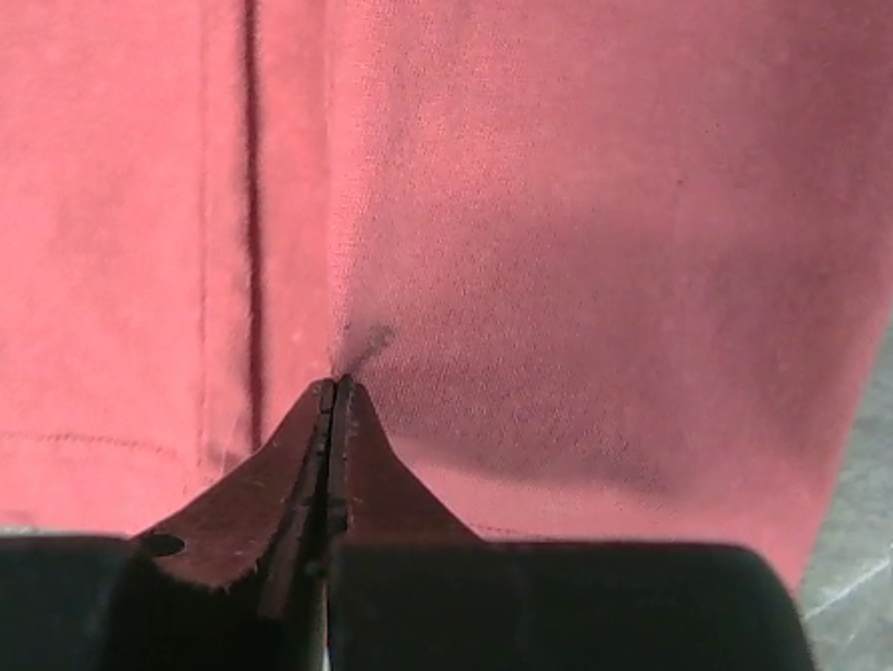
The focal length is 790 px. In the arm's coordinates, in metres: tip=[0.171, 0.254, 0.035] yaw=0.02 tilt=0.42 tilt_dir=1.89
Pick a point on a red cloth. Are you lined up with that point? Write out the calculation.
Red cloth: pixel (619, 97)
Where the gripper would land: (357, 337)
Gap right in the picture ≈ 0.046 m
Gap up in the picture ≈ 0.055 m
Picture right, in the arm's axes = (cos(yaw), sin(yaw)) = (cos(0.02), sin(0.02)) = (1.000, 0.020)
Picture up, in the arm's axes = (-sin(yaw), cos(yaw)) = (-0.020, 1.000)
Move = gap right × picture right + gap up × picture up = 0.046 × (1.000, 0.020) + 0.055 × (-0.020, 1.000) = (0.045, 0.056) m
Target = tip + move = (0.171, 0.254) + (0.045, 0.056) = (0.216, 0.310) m
Length of the move = √(0.045² + 0.056²) = 0.072 m
Lined up (within 0.02 m)? 0.072 ≥ 0.02, so no
